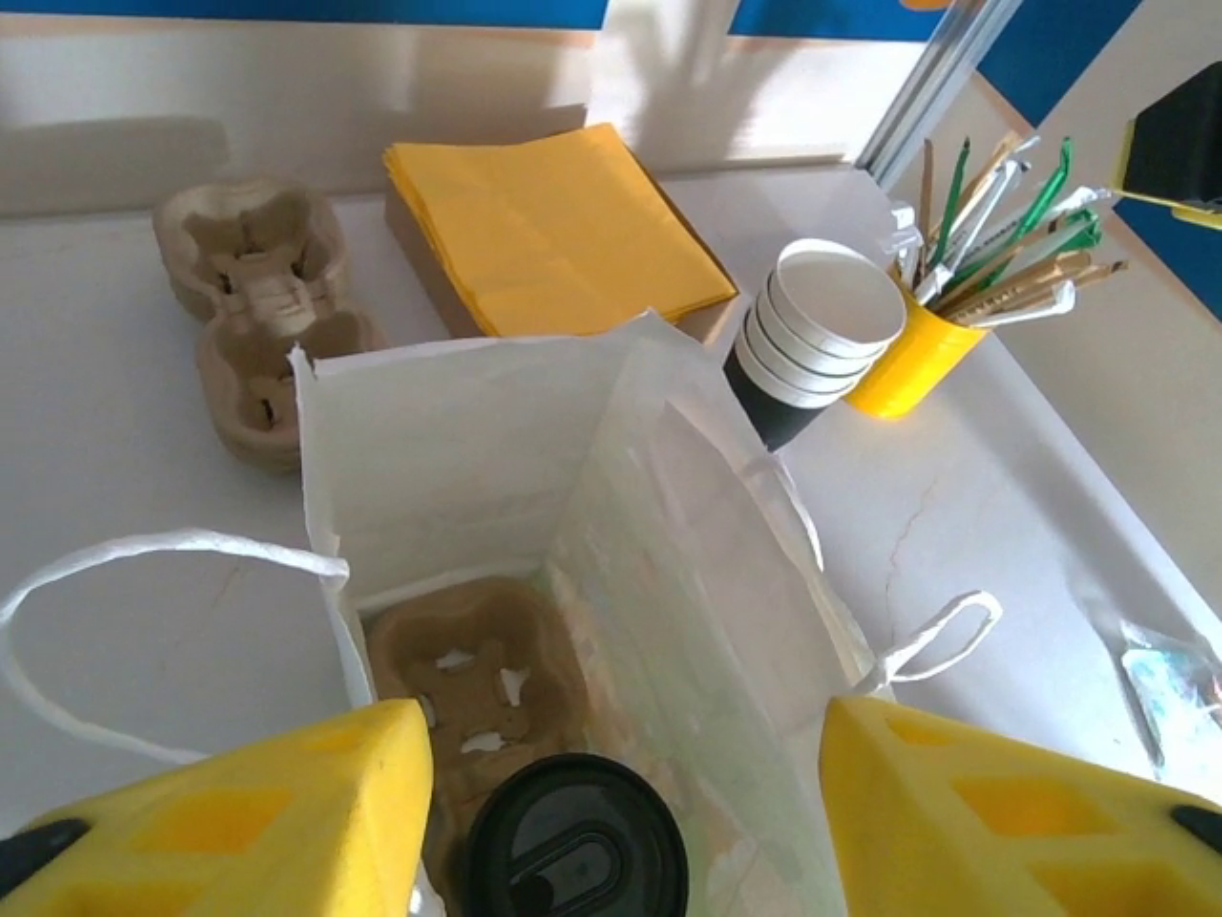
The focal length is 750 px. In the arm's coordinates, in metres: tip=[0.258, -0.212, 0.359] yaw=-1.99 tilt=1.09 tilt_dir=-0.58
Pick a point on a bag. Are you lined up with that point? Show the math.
Bag: pixel (468, 660)
Going straight down, the gripper lands: below the picture
Offset right in the picture ≈ 0.007 m
Offset up in the picture ≈ 0.129 m
Picture right, in the arm's axes = (cos(yaw), sin(yaw)) = (cos(-1.99), sin(-1.99)) = (-0.407, -0.913)
Picture up, in the arm's axes = (-sin(yaw), cos(yaw)) = (0.913, -0.407)
Move = offset right · picture right + offset up · picture up = 0.007 · (-0.407, -0.913) + 0.129 · (0.913, -0.407) = (0.115, -0.059) m
Goal = tip + move = (0.258, -0.212) + (0.115, -0.059) = (0.373, -0.271) m
Distance to move = √(0.115² + (-0.059)²) = 0.129 m
Lined up (within 0.02 m)? 0.129 ≥ 0.02, so no
